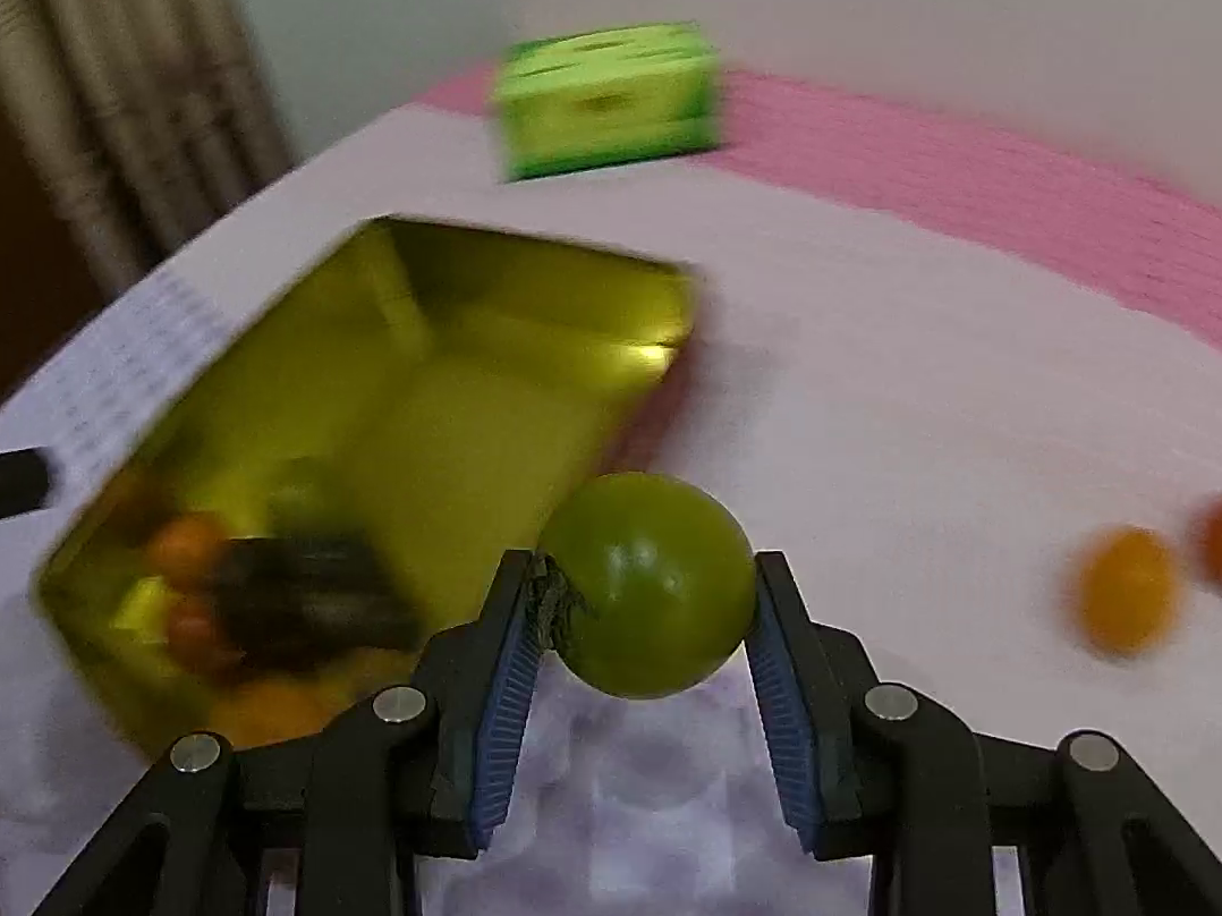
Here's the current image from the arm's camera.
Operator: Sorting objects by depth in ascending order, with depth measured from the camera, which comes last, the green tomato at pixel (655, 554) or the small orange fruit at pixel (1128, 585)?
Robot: the small orange fruit
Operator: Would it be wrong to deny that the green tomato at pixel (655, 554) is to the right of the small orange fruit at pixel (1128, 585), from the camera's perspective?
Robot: no
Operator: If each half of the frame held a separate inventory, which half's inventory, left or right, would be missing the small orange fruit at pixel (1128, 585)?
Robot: left
